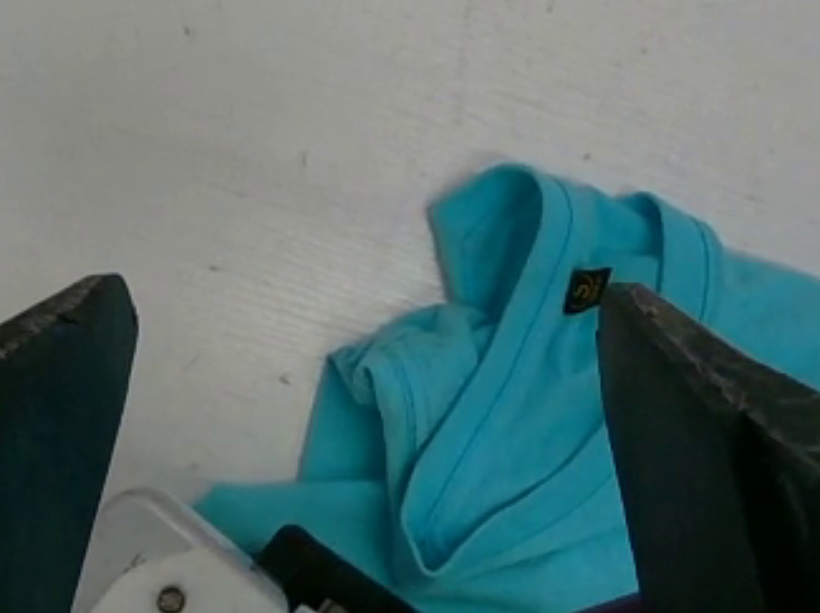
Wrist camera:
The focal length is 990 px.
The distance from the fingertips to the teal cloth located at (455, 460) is 7.9 inches.
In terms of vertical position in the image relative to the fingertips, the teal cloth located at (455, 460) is further down.
